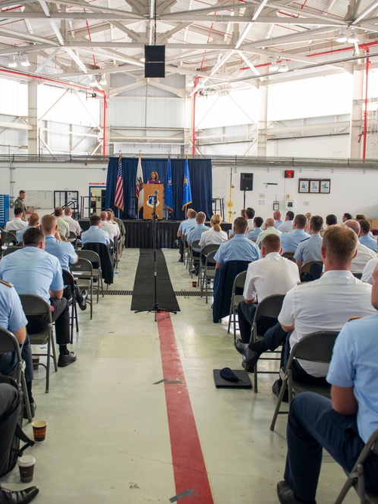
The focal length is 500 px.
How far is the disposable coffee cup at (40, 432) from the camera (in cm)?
308.8
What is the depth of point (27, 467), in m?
2.637
